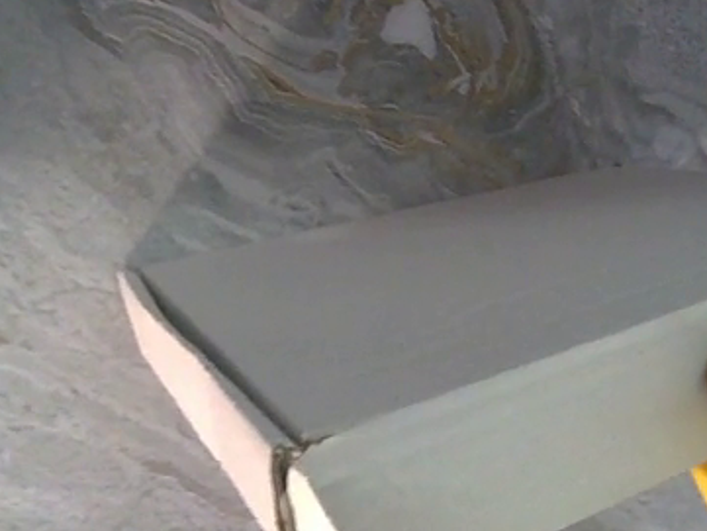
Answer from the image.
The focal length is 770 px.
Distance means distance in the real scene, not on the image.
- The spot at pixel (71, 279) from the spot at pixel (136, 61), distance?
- Close to 6.6 centimetres.
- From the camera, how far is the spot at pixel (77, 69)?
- 21.7 centimetres, roughly.
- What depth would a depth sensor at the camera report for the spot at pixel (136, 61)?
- 22.4 centimetres, roughly.
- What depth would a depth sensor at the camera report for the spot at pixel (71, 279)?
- Roughly 22.5 centimetres from the viewpoint.
